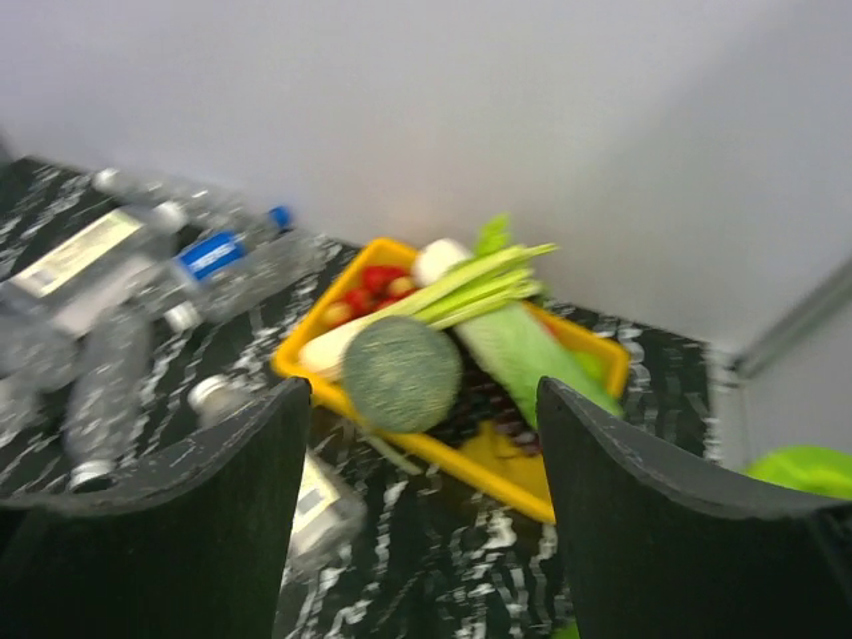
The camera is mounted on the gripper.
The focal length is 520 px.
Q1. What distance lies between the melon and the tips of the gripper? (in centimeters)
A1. 33.3 centimeters.

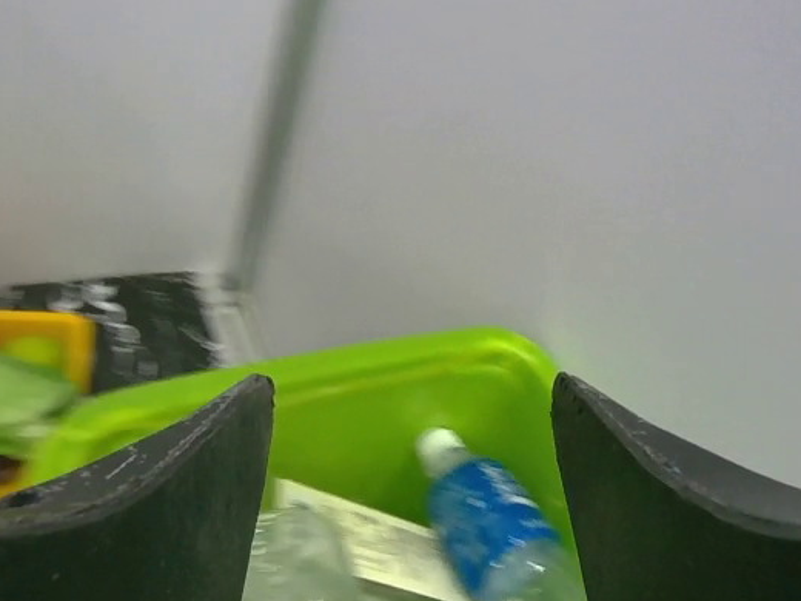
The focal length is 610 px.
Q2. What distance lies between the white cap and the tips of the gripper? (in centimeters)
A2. 28.2 centimeters.

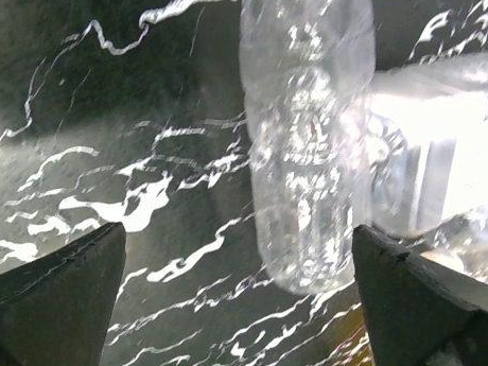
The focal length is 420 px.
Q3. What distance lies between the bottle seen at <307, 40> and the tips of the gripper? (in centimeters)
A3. 9.4 centimeters.

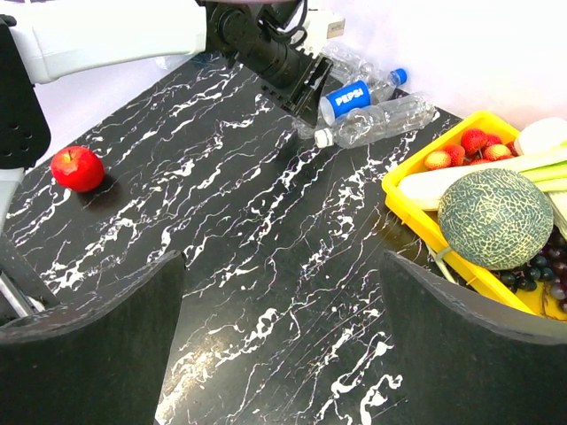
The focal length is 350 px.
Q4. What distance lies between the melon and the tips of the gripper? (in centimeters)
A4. 31.0 centimeters.

